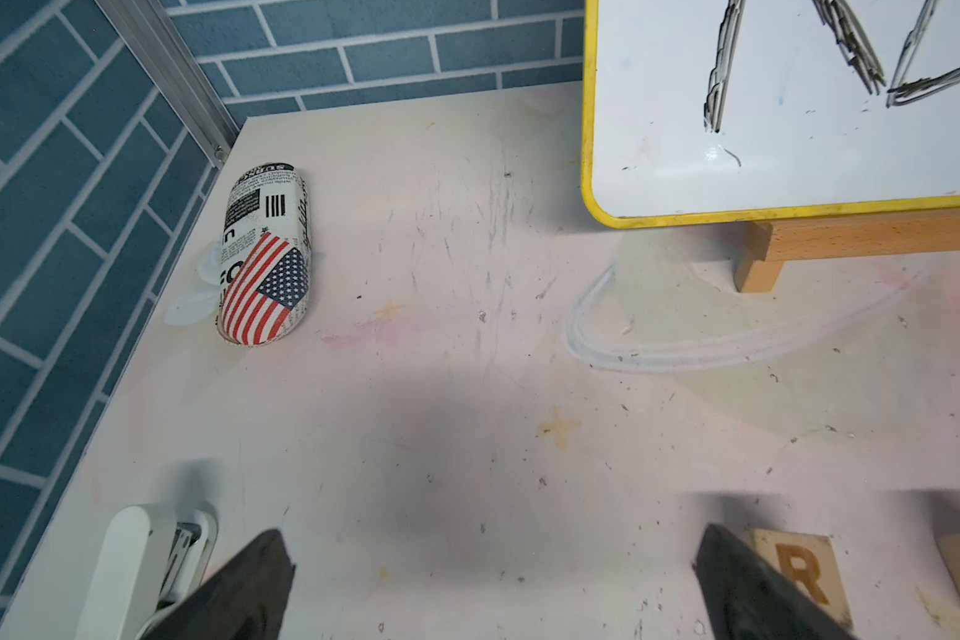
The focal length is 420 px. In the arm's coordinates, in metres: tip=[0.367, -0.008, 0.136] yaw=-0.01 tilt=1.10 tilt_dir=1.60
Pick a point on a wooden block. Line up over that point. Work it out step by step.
Wooden block: at (799, 554)
Going straight down, the gripper lands at: (511, 577)
Gap right in the image: about 0.117 m
Gap up in the image: about 0.003 m
Image right, in the arm's axes = (cos(yaw), sin(yaw)) = (cos(-0.01), sin(-0.01)) = (1.000, -0.010)
Image up, in the arm's axes = (-sin(yaw), cos(yaw)) = (0.010, 1.000)
Move = gap right * image right + gap up * image up = 0.117 * (1.000, -0.010) + 0.003 * (0.010, 1.000) = (0.117, 0.002) m
New position = tip + move = (0.367, -0.008) + (0.117, 0.002) = (0.484, -0.006) m
Distance to move = sqrt(0.117^2 + 0.002^2) = 0.117 m
Lined up before the move (within 0.02 m)? 0.117 >= 0.02, so no
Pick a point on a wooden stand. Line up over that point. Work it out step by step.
Wooden stand: at (895, 232)
Going straight down, the gripper lands at: (511, 577)
Gap right in the image: about 0.203 m
Gap up in the image: about 0.134 m
Image right, in the arm's axes = (cos(yaw), sin(yaw)) = (cos(-0.01), sin(-0.01)) = (1.000, -0.010)
Image up, in the arm's axes = (-sin(yaw), cos(yaw)) = (0.010, 1.000)
Move = gap right * image right + gap up * image up = 0.203 * (1.000, -0.010) + 0.134 * (0.010, 1.000) = (0.204, 0.132) m
New position = tip + move = (0.367, -0.008) + (0.204, 0.132) = (0.571, 0.124) m
Distance to move = sqrt(0.204^2 + 0.132^2) = 0.243 m
Lined up before the move (within 0.02 m)? 0.243 >= 0.02, so no
